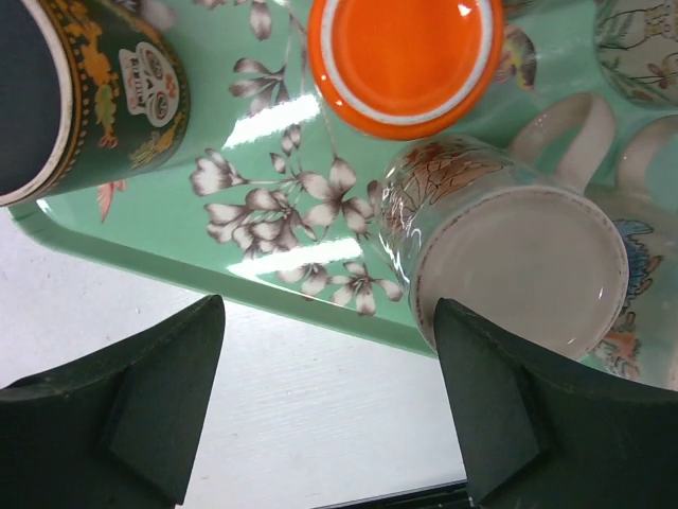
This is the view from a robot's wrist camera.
If the arms must not cross, with one working from the image's left and the other from its right, which object goes to the right arm, the orange cup or the floral mug?
Answer:
the floral mug
To widen the gap between the floral mug and the orange cup by moving only the floral mug, should it be shoved left or right in the image?
Answer:
right
Cropping in from just one edge, from which edge, bottom or top, would the orange cup survive longer than the floral mug?
Answer:
bottom
A horizontal line sweeps down the photo from the top edge. Which of the orange cup or the floral mug does it touch first?
Answer:
the orange cup
